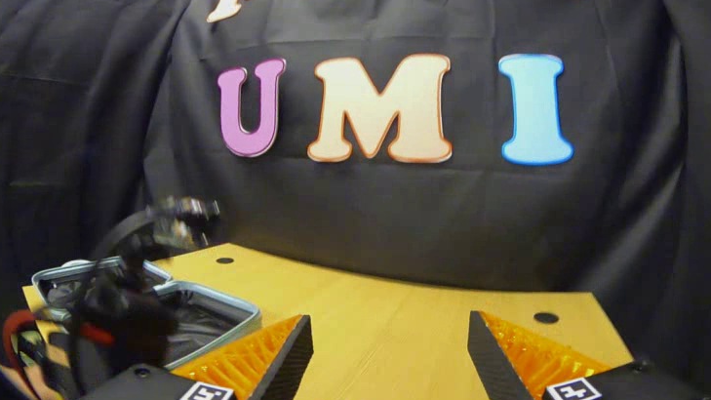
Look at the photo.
Which is further off, the suitcase at (197,318) or the surface at (463,315)? Reply in plain English.
The surface at (463,315) is further away.
Report the depth value at the table at (402,338). Give it in centimeters. Reply in plain English.
Depth: 52.3 cm.
Looking at this photo, what's the depth of the surface at (370,256), in centimeters? Reply in plain English.
Approximately 82.7 cm.
Distance of the surface at (474,305) from the lens, in centimeters? Reply in plain English.
It's roughly 63.0 cm from the lens.
